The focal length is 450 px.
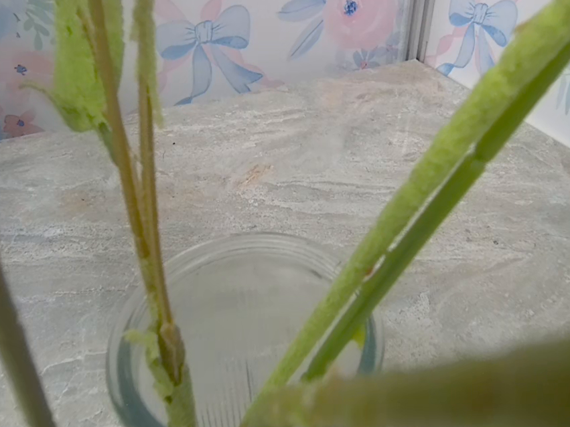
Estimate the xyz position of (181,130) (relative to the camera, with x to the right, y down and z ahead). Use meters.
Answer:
(-0.132, -0.102, 0.604)

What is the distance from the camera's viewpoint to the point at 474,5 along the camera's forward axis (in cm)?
68.9

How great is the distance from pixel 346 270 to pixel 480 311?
0.31 meters

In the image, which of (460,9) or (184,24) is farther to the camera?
(460,9)

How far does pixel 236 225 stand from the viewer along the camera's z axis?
1.506 feet

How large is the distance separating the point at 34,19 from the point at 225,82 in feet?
0.85

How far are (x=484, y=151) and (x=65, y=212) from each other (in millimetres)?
473

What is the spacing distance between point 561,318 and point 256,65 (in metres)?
0.56

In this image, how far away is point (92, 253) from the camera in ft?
1.42

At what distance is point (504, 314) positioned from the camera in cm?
36.3

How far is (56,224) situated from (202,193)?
0.14 metres

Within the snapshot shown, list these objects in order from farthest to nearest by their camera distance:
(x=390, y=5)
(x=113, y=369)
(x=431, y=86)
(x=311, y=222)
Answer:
(x=390, y=5), (x=431, y=86), (x=311, y=222), (x=113, y=369)

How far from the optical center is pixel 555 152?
55.3 centimetres

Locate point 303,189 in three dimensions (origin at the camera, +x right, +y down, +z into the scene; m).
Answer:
(0.022, -0.025, 0.501)

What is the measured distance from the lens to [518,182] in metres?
0.51

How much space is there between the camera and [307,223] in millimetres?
457

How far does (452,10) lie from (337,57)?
0.21m

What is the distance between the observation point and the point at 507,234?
0.44 metres

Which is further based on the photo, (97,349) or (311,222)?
(311,222)

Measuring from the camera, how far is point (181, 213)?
47.3 centimetres

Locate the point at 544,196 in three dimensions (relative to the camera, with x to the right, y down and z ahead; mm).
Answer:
(296, -18, 484)

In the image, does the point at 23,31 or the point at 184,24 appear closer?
the point at 23,31

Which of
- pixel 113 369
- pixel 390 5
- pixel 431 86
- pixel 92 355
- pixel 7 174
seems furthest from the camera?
pixel 390 5
